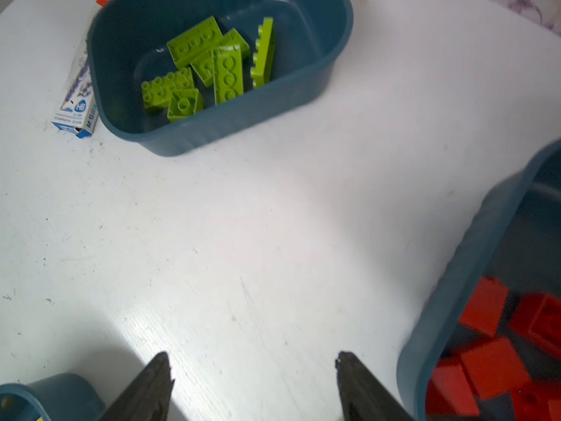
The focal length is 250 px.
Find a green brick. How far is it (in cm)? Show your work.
Position in the image: (200, 38)
Edges: (172, 57), (219, 28)
Size in the image = sqrt((219 - 172)**2 + (57 - 28)**2) = 55 px
Physical size ~ 6.5 cm
Distance from the camera = focal length * physical size / size in the image = 250 * 6.5 / 55 = 29.5 cm
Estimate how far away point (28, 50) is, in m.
0.36
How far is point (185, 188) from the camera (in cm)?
28.0
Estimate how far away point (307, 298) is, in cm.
23.9
